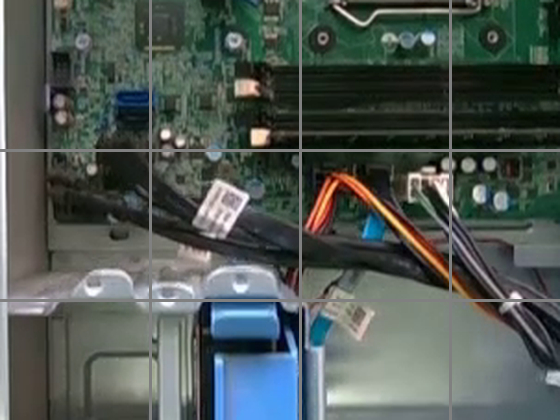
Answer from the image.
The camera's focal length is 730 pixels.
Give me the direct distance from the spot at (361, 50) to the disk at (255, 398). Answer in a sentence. Taking depth into account, the spot at (361, 50) and the disk at (255, 398) are 19.0 cm apart.
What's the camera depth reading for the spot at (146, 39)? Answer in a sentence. The spot at (146, 39) has a depth from the camera of 31.5 cm.
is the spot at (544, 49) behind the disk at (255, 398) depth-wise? yes
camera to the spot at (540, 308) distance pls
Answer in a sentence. The distance from the camera to the spot at (540, 308) is 27.6 cm.
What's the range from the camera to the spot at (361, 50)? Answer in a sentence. The estimated depth of the spot at (361, 50) from the camera is 32.5 cm.
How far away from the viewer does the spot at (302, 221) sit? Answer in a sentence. The camera depth at the spot at (302, 221) is 32.1 cm.
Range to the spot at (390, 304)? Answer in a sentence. The spot at (390, 304) appears at a camera distance of 34.3 cm.
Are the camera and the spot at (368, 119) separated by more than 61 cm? no
